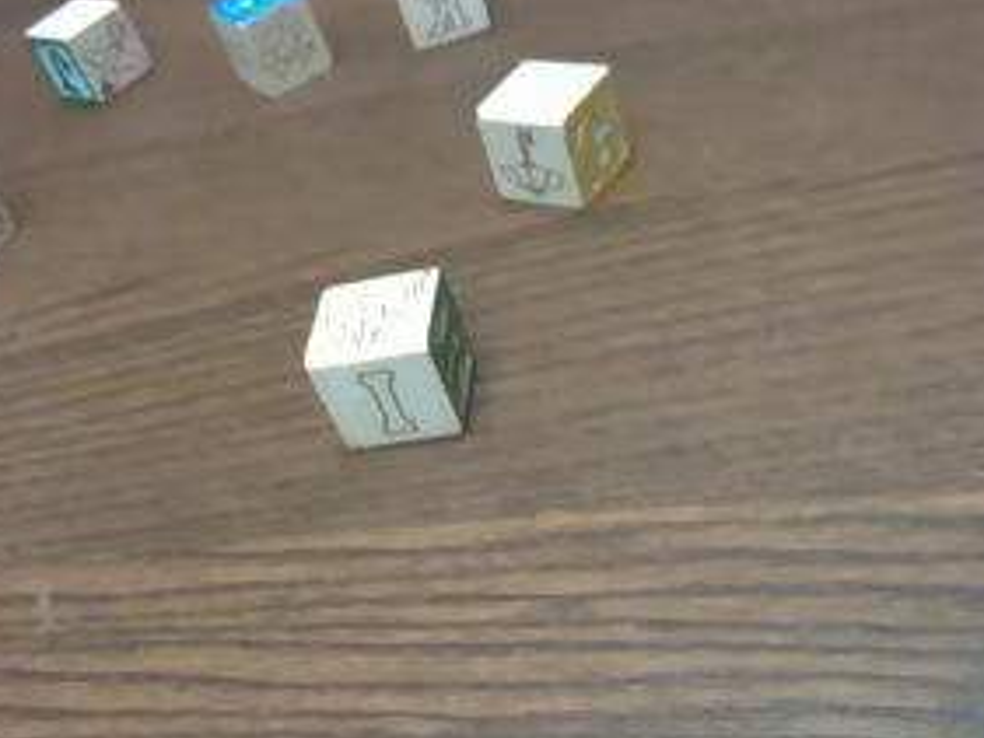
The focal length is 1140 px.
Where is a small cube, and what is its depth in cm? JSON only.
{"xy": [386, 351], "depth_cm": 25.9}
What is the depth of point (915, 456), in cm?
24.1
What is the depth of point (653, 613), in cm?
23.1
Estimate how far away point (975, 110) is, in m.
0.32
